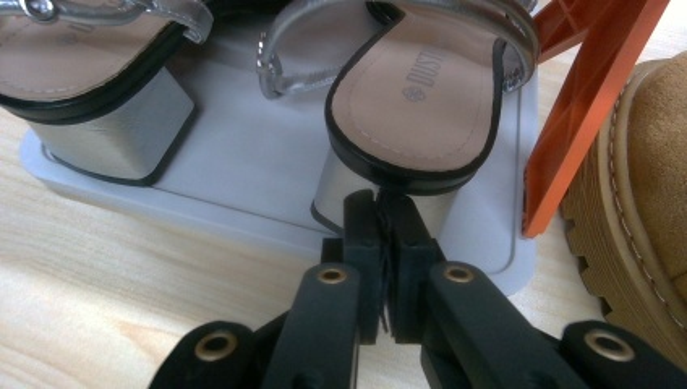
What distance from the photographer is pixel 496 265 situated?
0.475ft

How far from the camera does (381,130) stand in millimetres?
89

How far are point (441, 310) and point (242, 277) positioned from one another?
0.348ft

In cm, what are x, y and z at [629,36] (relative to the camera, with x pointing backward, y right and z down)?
(-11.1, 9.1, -5.0)

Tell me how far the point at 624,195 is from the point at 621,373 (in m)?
0.116

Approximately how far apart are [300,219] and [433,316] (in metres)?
0.088

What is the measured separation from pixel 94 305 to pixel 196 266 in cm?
4.2

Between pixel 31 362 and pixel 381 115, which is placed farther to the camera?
pixel 31 362

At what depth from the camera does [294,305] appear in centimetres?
6.2

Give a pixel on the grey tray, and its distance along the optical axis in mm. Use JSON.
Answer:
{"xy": [243, 201], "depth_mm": 152}

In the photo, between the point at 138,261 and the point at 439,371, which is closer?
the point at 439,371

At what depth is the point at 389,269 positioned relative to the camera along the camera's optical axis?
7.9 cm

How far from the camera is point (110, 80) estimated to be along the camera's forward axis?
117mm

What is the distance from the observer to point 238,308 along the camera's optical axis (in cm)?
14.4

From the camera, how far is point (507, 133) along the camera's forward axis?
0.177 metres

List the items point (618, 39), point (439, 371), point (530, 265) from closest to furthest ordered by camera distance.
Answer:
point (439, 371) < point (618, 39) < point (530, 265)

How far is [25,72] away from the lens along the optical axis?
111 mm

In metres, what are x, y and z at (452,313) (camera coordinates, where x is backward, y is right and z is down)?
(-0.060, 0.019, 0.020)
